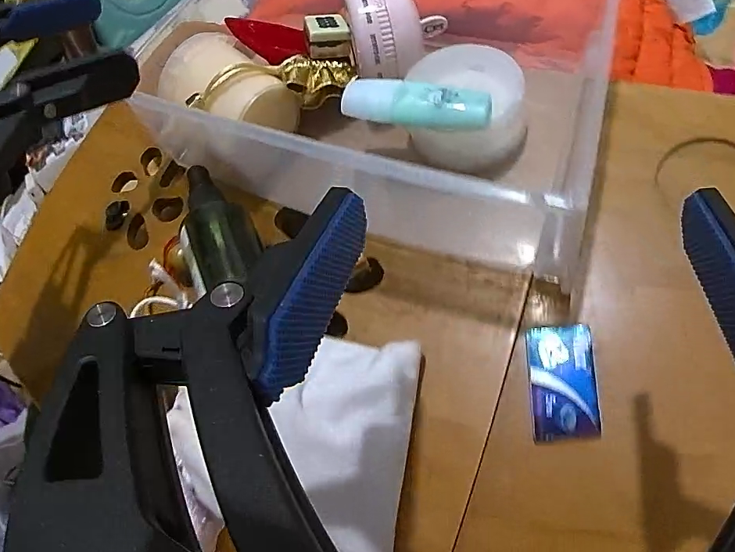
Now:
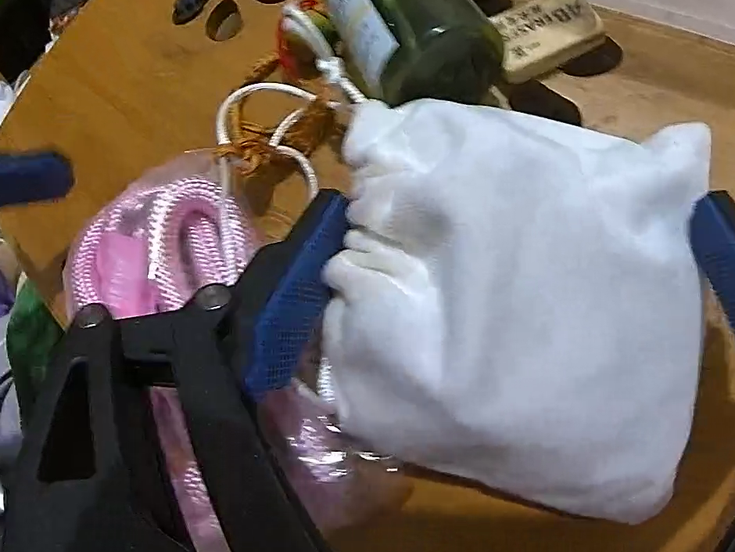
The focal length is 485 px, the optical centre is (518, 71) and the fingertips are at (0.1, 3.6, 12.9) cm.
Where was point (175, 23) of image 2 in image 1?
[107, 229]
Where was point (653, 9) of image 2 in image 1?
[411, 234]
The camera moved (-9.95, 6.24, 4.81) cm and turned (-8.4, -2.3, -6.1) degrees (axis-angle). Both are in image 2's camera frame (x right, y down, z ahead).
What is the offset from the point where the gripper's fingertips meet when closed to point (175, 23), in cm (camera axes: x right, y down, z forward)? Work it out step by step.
In image 1: (107, 229)
Lens distortion: too large to triangulate
Depth ~ 18.3 cm
Right of the camera ~ -16.0 cm
Down from the camera ~ -2.2 cm
Offset = (right, down, depth) - fingertips = (-16.0, -2.2, 18.3) - (0.1, 3.6, 12.9) = (-16.1, -5.8, 5.4) cm
Would the fingertips close on that exact spot? no
